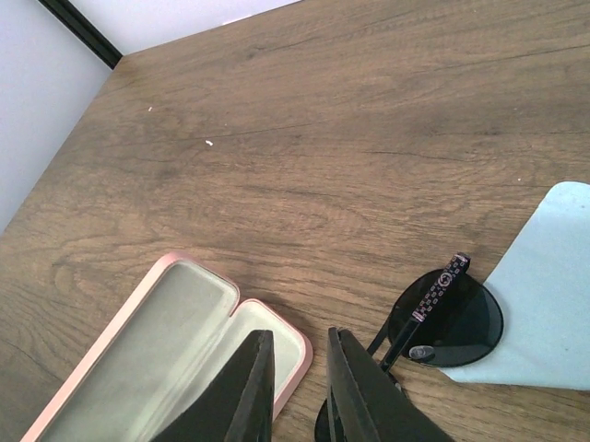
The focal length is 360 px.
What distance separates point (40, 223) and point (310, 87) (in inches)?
17.42

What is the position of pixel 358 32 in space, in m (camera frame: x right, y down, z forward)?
(0.071, -0.205, 0.389)

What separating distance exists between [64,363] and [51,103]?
0.538 metres

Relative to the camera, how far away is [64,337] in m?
0.370

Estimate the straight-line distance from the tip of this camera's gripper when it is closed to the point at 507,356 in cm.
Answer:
14.9

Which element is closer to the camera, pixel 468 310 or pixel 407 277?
pixel 468 310

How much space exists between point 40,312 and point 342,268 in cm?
37.1

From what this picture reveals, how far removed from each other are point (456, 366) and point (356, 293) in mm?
75

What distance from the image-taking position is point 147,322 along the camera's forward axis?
0.227m

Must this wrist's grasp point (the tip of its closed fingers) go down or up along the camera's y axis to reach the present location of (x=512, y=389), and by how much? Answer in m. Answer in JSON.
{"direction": "down", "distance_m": 0.052}

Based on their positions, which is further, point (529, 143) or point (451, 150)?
point (451, 150)

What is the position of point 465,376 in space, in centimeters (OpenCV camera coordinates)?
(9.2, 8.3, 19.1)

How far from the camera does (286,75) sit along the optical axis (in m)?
0.412

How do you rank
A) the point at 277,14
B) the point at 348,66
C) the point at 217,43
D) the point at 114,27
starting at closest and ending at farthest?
the point at 348,66
the point at 277,14
the point at 217,43
the point at 114,27

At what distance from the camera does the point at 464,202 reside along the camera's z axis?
0.241 metres

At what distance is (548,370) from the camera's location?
176 millimetres

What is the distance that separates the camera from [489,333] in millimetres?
192

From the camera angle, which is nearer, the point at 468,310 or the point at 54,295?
the point at 468,310

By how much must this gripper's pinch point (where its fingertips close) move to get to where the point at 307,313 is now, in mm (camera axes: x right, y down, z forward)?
(9, 31, 161)

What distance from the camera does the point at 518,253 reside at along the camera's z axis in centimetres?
20.9

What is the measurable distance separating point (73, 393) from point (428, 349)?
0.687ft

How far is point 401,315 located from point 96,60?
808mm

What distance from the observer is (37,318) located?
16.17 inches

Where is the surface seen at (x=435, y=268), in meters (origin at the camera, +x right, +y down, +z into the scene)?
(0.091, 0.030, 0.229)

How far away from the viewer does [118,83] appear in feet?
2.154

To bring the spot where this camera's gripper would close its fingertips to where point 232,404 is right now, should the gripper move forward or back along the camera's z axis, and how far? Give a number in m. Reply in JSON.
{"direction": "back", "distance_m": 0.036}

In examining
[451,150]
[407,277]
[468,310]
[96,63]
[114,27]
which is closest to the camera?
[468,310]
